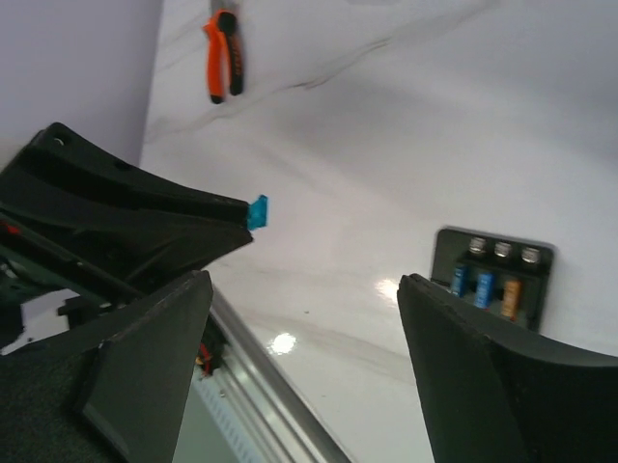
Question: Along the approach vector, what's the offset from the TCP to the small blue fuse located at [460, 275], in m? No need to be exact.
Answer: Close to 0.04 m.

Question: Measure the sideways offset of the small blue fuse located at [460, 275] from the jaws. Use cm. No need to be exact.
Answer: Around 9 cm to the right.

